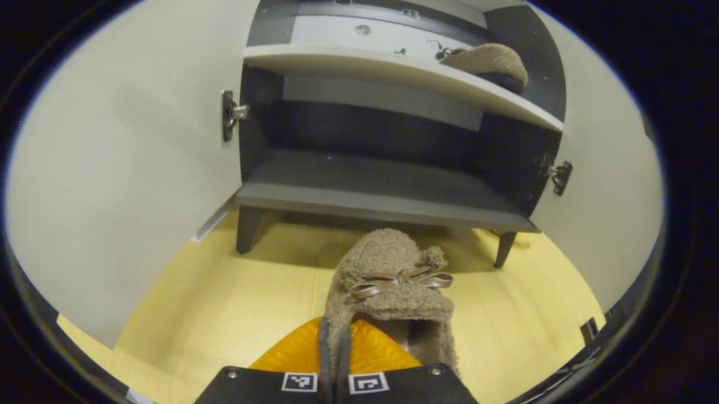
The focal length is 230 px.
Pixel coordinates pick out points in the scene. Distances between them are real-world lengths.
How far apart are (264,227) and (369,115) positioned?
10.54 inches

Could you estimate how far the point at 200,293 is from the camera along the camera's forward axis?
177 millimetres

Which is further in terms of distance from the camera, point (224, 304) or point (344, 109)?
point (344, 109)

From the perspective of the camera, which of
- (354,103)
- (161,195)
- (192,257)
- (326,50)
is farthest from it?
(354,103)

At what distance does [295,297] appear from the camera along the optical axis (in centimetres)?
20.9

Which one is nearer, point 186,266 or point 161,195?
point 161,195

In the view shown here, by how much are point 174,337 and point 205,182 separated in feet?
0.600

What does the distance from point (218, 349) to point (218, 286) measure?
0.283 ft

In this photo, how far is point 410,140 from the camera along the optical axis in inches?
15.16

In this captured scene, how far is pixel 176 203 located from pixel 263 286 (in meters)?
0.148

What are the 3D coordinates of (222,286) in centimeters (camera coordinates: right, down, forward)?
(-15.0, 10.8, 19.6)

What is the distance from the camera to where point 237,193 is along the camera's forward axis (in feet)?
0.673

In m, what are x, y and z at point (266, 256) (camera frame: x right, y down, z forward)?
(-0.116, 0.079, 0.253)

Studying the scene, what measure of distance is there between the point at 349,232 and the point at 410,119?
0.246m

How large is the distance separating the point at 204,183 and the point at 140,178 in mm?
70

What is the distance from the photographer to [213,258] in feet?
0.751

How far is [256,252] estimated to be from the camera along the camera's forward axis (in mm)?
255

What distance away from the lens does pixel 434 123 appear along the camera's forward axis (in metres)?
0.372

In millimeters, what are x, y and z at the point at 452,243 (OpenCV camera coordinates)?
(166, 80, 362)

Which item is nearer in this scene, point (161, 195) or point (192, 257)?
point (161, 195)

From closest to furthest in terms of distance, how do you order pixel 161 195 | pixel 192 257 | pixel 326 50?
pixel 161 195
pixel 326 50
pixel 192 257

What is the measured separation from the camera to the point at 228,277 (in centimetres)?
20.8

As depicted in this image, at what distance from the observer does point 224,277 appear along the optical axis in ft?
0.680
